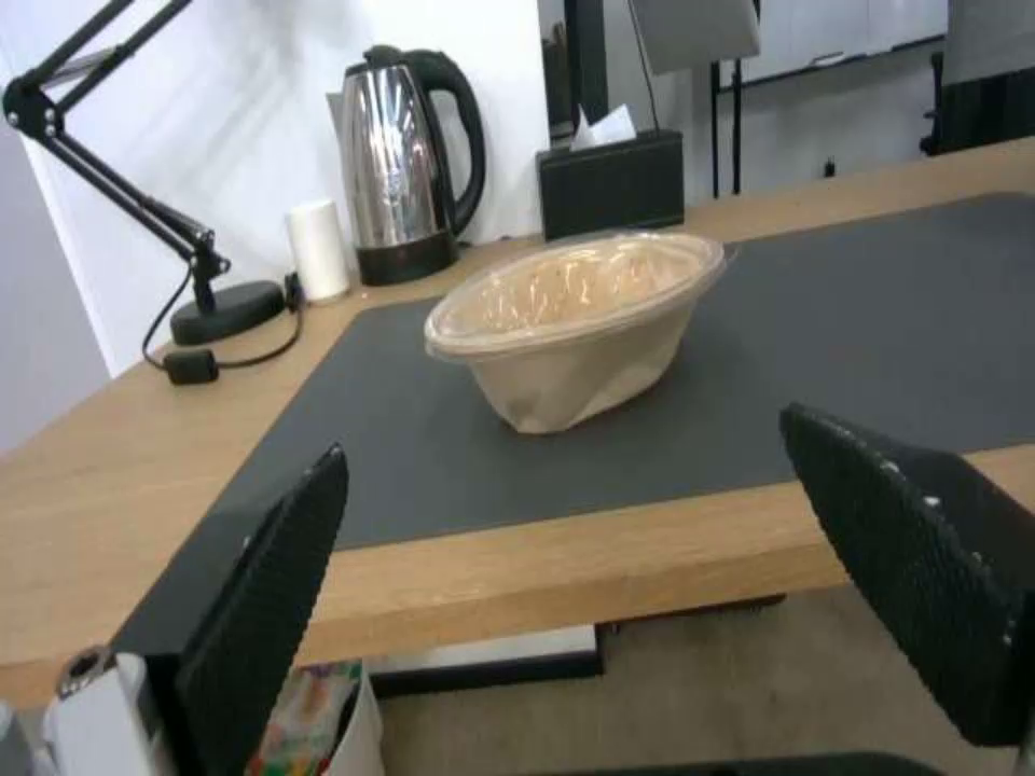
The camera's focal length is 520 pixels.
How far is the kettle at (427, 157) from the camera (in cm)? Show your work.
Real size: about 19.8 cm
Opposite edges: (343, 172), (484, 147)
Apparent size = sqrt((484 - 343)^2 + (172 - 147)^2) = 143 px
Depth = focal length * real size / apparent size = 520 * 19.8 / 143 = 72.0 cm
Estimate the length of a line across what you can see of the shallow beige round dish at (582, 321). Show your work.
Real size: about 12.0 cm
Opposite edges: (558, 248), (611, 407)
Apparent size = sqrt((611 - 558)^2 + (407 - 248)^2) = 168 px
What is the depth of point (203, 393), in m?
0.527
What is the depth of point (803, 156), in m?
2.767
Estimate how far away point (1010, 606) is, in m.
0.063
